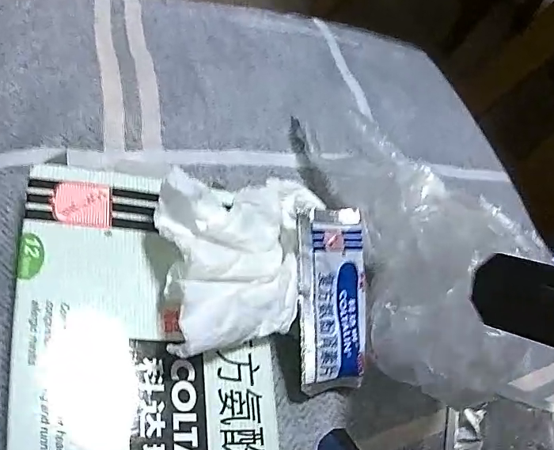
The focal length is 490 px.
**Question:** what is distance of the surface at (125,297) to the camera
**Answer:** 0.120 meters.

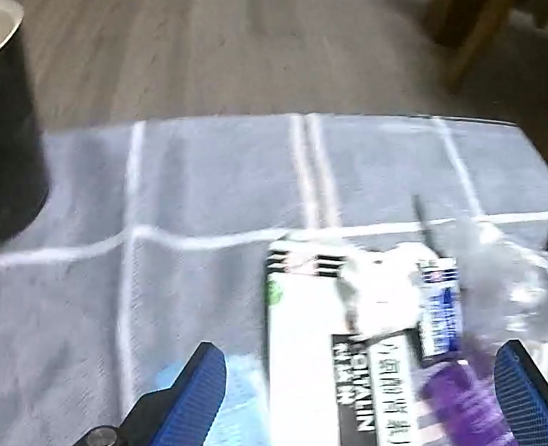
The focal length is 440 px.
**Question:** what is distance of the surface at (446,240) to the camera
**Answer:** 0.264 meters.

